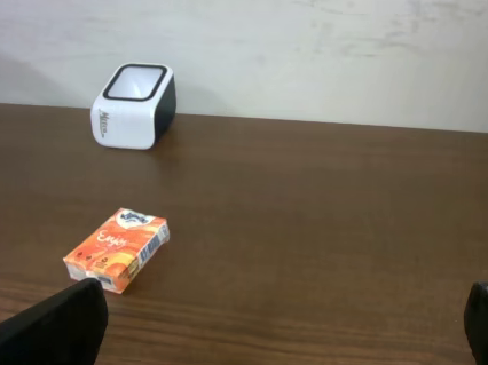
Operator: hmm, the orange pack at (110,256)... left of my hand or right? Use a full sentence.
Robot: Relative to the gripper, the orange pack at (110,256) is on the left.
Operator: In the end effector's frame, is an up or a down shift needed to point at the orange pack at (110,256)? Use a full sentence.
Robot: In the gripper frame, pointing straight at the orange pack at (110,256) requires the gripper to move down.
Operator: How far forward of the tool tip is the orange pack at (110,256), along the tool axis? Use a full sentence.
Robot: The gripper's remaining advance to be level with the orange pack at (110,256) is 16.7 cm.
